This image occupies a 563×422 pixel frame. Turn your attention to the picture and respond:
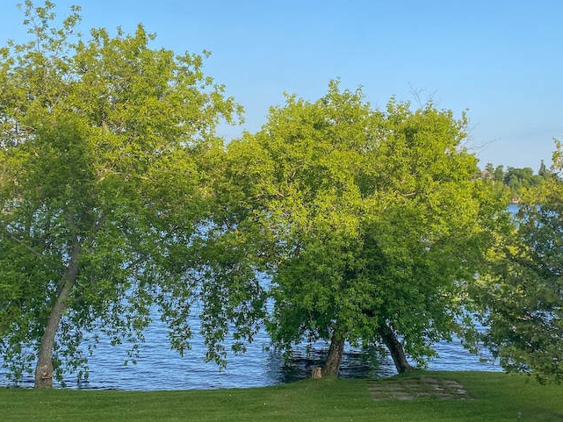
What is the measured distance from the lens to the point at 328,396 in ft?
73.1

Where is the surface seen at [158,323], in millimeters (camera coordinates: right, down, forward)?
(-7350, 6821, 46789)

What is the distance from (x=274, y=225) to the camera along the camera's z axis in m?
25.5

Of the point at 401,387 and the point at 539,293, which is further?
the point at 401,387

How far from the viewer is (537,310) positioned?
60.5 feet

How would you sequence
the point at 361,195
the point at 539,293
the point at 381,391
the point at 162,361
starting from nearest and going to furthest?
1. the point at 539,293
2. the point at 381,391
3. the point at 361,195
4. the point at 162,361

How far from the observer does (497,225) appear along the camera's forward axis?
89.6 ft

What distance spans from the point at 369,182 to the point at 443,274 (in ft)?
15.7

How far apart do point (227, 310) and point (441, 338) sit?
7.71 metres

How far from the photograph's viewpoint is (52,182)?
2477cm

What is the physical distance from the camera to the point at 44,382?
25.6 meters

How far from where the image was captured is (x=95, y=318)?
28231 millimetres

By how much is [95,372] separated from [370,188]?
1599cm

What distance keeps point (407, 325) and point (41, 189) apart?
41.2 ft

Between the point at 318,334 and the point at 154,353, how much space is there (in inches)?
508

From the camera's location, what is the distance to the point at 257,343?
4230cm

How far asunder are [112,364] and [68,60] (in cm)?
1635

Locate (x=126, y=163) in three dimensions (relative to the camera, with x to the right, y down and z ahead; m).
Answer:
(-5.11, -1.59, 25.69)

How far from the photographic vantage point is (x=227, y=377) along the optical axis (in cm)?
3377

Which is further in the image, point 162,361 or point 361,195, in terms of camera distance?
point 162,361

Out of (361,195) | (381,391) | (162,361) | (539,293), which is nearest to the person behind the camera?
(539,293)

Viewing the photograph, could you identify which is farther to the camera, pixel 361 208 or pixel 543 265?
pixel 361 208

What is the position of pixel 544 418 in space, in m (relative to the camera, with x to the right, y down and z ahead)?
(6.78, 5.38, 18.67)
